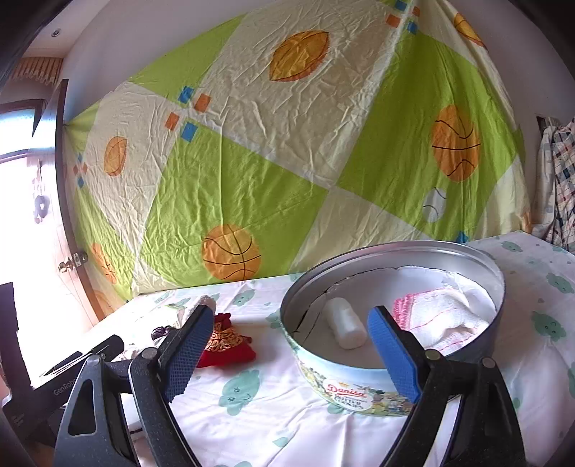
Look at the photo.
<question>depth of the cookie tin @ [359, 388]</question>
<answer>about 5.2 inches</answer>
<question>Can you estimate how wide the white rolled cloth @ [345, 329] actually is?</question>
<answer>about 1.3 inches</answer>
<question>How far is the cookie tin @ [359, 388] from the pink-edged knitted cloth @ [435, 320]?</question>
<answer>about 4.2 inches</answer>
<question>Let me know the depth of the pink-edged knitted cloth @ [435, 320].</question>
<answer>about 6.9 inches</answer>
<question>depth from camera for the white rolled cloth @ [345, 329]</question>
<answer>about 8.7 inches</answer>
